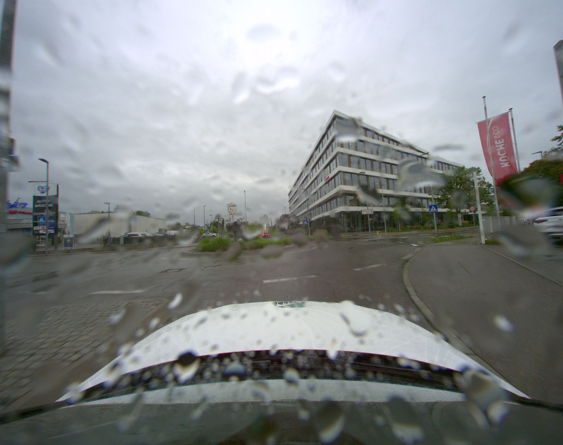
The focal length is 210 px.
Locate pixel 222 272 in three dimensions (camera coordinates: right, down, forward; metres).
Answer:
(-2.24, 1.77, 7.44)

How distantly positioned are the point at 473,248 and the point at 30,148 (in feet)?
44.9

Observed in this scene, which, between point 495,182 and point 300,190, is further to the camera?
point 300,190

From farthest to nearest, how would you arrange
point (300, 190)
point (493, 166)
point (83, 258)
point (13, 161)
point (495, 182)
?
point (300, 190)
point (83, 258)
point (493, 166)
point (495, 182)
point (13, 161)

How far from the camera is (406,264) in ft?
23.1

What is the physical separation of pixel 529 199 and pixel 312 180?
5684 cm

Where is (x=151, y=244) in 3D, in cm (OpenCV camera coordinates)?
(-1744, 302, 2748)

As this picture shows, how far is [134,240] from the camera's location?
93.1 ft

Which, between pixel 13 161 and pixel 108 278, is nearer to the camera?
pixel 13 161

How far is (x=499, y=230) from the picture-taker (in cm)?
1262

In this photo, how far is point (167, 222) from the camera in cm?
6767

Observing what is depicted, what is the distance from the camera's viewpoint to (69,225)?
35073mm

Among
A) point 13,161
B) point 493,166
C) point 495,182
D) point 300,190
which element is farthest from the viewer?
point 300,190

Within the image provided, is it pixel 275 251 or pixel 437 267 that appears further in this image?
pixel 275 251

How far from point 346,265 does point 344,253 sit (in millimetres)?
3929

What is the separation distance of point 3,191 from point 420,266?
28.2 ft

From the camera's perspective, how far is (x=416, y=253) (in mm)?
9788

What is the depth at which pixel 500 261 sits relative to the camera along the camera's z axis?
6.08 metres

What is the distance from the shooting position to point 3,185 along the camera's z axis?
246 centimetres

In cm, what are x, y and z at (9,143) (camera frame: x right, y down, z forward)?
(-328, -91, 250)

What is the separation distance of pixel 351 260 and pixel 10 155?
8.94 m

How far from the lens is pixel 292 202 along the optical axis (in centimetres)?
3426

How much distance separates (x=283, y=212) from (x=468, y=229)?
22913 millimetres
